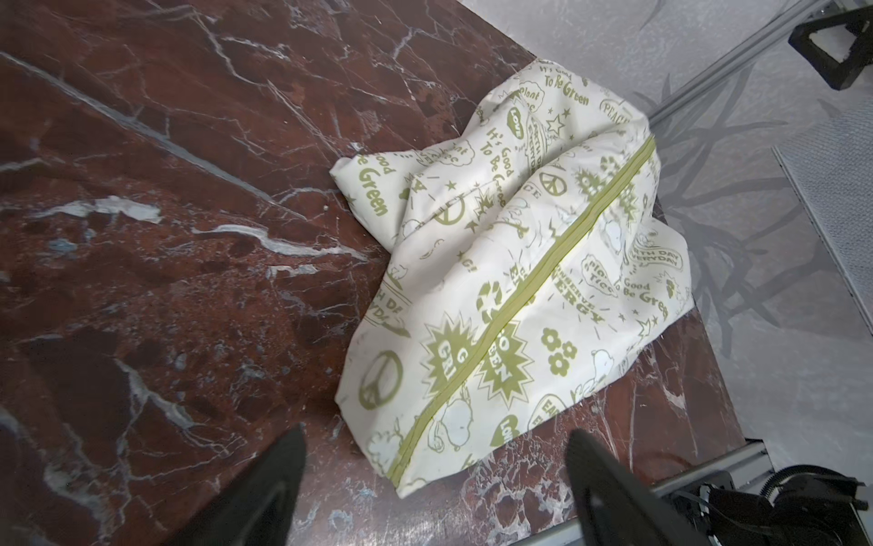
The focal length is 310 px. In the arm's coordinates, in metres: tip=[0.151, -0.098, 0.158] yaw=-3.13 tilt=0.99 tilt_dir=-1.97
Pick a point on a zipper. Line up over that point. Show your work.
Zipper: pixel (583, 224)
Where the gripper would land: (316, 429)
Error right in the picture ≈ 0.180 m
Error up in the picture ≈ 0.152 m
Picture right, in the arm's axes = (cos(yaw), sin(yaw)) = (cos(-3.13), sin(-3.13)) = (-1.000, -0.012)
Picture up, in the arm's axes = (-sin(yaw), cos(yaw)) = (0.012, -1.000)
Move = error right × picture right + error up × picture up = 0.180 × (-1.000, -0.012) + 0.152 × (0.012, -1.000) = (-0.178, -0.154) m
Goal = tip + move = (0.151, -0.098) + (-0.178, -0.154) = (-0.027, -0.252) m
Distance to move = √((-0.178)² + (-0.154)²) = 0.235 m
Already lined up (within 0.02 m)? 0.235 ≥ 0.02, so no
